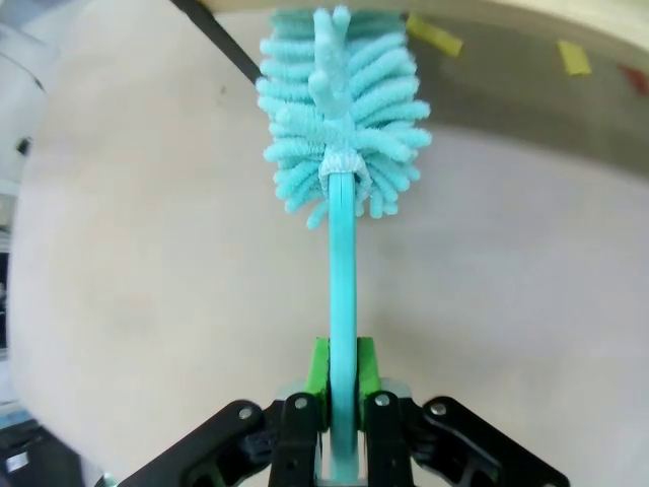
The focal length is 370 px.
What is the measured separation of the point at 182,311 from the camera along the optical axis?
31.3 cm

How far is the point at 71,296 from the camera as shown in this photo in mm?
379

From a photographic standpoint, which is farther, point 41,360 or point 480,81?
point 41,360

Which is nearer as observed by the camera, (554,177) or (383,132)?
(383,132)

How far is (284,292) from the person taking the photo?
278 millimetres

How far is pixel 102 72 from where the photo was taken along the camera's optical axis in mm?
378

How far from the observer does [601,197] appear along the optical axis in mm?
197

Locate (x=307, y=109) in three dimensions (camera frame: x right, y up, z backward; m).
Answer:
(-0.002, 0.051, -0.124)

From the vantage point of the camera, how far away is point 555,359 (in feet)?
0.673

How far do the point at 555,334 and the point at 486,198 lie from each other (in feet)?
0.340

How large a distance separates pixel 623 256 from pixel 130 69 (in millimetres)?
504

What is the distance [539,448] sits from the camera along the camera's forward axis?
0.203m

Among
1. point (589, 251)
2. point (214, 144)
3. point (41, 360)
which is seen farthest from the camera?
point (41, 360)

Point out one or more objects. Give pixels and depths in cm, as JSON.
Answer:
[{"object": "teal duster", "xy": [344, 294], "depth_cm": 12.0}]

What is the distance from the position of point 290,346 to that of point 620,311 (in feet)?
0.803

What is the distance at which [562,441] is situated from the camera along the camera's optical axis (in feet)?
0.646

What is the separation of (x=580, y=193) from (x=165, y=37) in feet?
1.382

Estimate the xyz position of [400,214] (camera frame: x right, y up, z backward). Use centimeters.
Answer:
(5.9, 2.7, -24.9)
